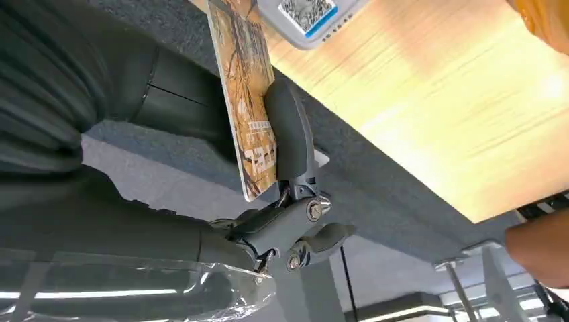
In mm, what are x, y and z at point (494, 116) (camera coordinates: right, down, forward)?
(198, -44, 272)

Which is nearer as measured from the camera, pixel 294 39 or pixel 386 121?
pixel 294 39

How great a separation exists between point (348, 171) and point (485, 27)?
1.498 m

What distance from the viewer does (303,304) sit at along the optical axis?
106.3cm

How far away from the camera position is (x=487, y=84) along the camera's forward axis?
240 mm

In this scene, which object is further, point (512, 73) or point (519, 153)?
point (519, 153)

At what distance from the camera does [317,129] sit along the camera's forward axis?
4.455 ft

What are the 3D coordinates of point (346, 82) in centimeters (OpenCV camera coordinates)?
(4.7, -6.2, 22.3)

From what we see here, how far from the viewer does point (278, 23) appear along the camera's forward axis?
15.2 centimetres

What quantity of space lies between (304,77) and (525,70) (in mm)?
180

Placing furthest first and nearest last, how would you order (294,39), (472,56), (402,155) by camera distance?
(402,155) > (472,56) > (294,39)

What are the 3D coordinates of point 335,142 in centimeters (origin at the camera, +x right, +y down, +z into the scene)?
(24.9, -10.2, 144.2)

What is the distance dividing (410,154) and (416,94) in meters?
0.085

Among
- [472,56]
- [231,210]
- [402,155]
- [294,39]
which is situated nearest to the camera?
[294,39]

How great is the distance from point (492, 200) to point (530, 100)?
208 mm

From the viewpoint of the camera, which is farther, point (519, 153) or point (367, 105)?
point (519, 153)

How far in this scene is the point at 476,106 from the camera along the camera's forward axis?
26.0 centimetres

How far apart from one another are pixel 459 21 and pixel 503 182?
278 millimetres

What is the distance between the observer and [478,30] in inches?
7.86

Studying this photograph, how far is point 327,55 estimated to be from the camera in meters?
0.203

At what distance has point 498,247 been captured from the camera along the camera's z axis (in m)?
3.236

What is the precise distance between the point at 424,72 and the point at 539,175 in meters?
0.283

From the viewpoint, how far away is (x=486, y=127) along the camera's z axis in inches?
11.18
